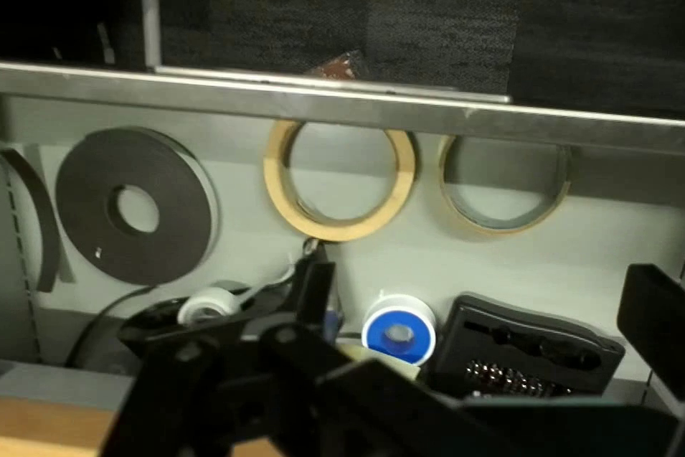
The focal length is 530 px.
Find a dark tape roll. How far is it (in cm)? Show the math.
Location: (123, 156)
Endpoints: (100, 131), (167, 281)
Size in pixels = √((167 - 100)² + (281 - 131)²) = 164 px
Actual size ≈ 11.8 cm
Distance from the camera = focal length × actual size / size in pixels = 530 × 11.8 / 164 = 38.1 cm
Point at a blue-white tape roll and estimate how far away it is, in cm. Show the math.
Location: (398, 331)
Endpoints: (366, 313), (435, 339)
Size in pixels = √((435 - 366)² + (339 - 313)²) = 74 px
Actual size ≈ 5.5 cm
Distance from the camera = focal length × actual size / size in pixels = 530 × 5.5 / 74 = 39.4 cm
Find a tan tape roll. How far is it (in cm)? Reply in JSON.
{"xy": [337, 230], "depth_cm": 39.0}
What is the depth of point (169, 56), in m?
1.186
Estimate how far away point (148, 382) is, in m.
0.097
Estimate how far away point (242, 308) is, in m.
0.393
